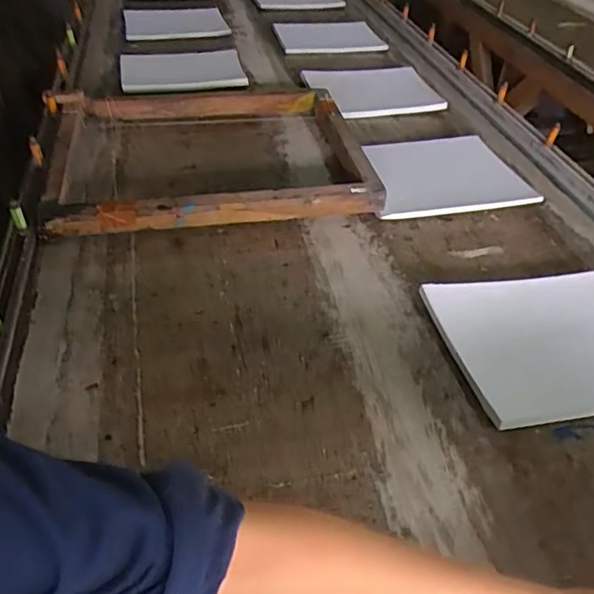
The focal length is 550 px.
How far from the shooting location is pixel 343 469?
1.765 feet

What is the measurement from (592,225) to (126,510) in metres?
0.86

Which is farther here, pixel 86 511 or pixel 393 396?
pixel 393 396

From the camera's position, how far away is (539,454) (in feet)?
1.83

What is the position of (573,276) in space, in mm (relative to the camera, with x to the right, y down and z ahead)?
(377, -28, 746)

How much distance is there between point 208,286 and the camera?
28.54 inches

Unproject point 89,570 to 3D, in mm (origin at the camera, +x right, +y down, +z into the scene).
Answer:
(-96, 126, 252)

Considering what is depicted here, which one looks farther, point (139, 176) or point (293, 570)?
point (139, 176)

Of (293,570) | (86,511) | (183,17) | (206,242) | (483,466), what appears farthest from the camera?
(183,17)

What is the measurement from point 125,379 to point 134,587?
0.37 m

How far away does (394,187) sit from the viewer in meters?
0.98

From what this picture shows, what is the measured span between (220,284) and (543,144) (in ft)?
2.20

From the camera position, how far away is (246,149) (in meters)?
1.01

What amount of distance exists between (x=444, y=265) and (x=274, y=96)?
1.693ft

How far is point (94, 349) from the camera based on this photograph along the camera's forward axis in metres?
0.64

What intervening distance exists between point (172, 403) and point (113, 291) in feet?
0.65

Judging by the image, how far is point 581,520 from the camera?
20.49 inches

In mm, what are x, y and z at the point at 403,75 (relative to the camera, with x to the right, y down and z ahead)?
(239, -498, 1230)

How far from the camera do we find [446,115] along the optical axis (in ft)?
3.77

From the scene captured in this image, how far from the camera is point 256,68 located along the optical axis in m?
1.29

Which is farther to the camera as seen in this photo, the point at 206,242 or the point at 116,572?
the point at 206,242

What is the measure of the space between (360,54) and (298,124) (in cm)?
44.9

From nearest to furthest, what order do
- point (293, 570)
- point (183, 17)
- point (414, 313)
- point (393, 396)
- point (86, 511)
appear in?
point (86, 511)
point (293, 570)
point (393, 396)
point (414, 313)
point (183, 17)
